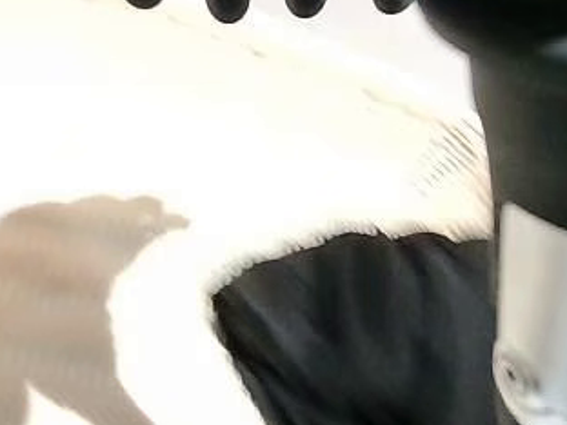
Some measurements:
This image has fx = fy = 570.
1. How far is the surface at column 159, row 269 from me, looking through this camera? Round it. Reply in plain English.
The surface at column 159, row 269 sits 28 cm from the camera.
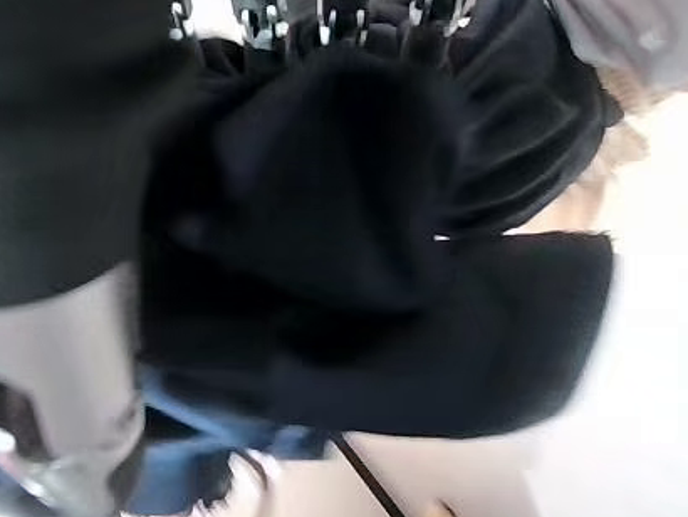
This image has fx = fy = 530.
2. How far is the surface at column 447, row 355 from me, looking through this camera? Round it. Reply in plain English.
The surface at column 447, row 355 sits 11 cm from the camera.
